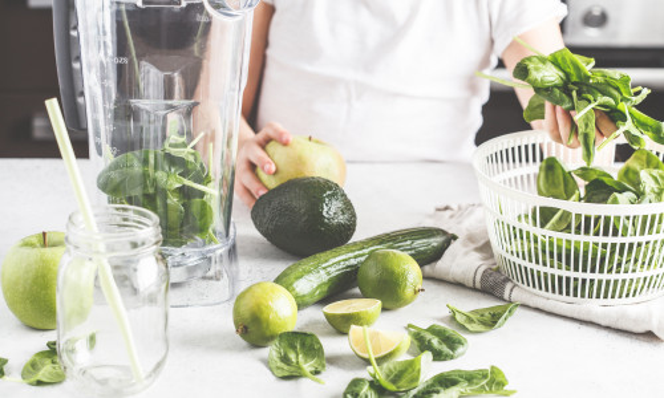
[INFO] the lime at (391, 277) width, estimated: 5.2 centimeters
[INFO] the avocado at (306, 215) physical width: 6.8 centimeters
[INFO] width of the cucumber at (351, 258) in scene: 3.4 centimeters
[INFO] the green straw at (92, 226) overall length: 20.0 centimeters
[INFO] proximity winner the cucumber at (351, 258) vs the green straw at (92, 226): the green straw
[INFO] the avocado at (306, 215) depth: 107.2 centimeters
